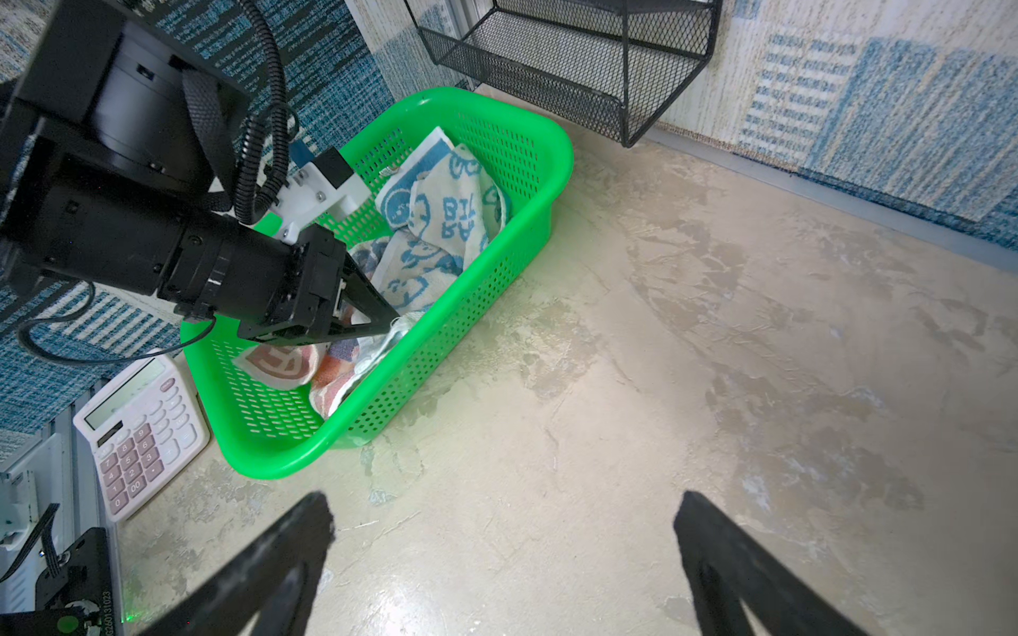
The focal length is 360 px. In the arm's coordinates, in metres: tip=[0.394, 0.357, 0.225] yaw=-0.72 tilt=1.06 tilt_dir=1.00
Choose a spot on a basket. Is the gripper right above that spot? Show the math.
Basket: pixel (273, 435)
Spot straight below the gripper: (574, 543)
Offset right in the image ≈ -0.232 m
Offset up in the image ≈ 0.073 m
Image right, in the arm's axes = (cos(yaw), sin(yaw)) = (cos(-0.72), sin(-0.72)) = (0.752, -0.659)
Image up, in the arm's axes = (-sin(yaw), cos(yaw)) = (0.659, 0.752)
Move = offset right × image right + offset up × image up = -0.232 × (0.752, -0.659) + 0.073 × (0.659, 0.752) = (-0.126, 0.208) m
Target = tip + move = (0.394, 0.357) + (-0.126, 0.208) = (0.268, 0.565) m
Distance to move = √((-0.126)² + 0.208²) = 0.243 m
Lined up (within 0.02 m)? 0.243 ≥ 0.02, so no
